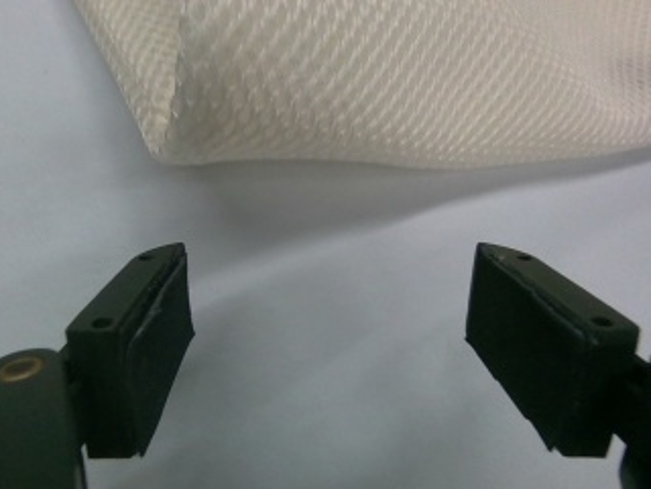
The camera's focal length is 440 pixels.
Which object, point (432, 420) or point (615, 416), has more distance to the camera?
point (432, 420)
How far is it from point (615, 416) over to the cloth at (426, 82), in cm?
9.8
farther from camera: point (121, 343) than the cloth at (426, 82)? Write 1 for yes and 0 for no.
0
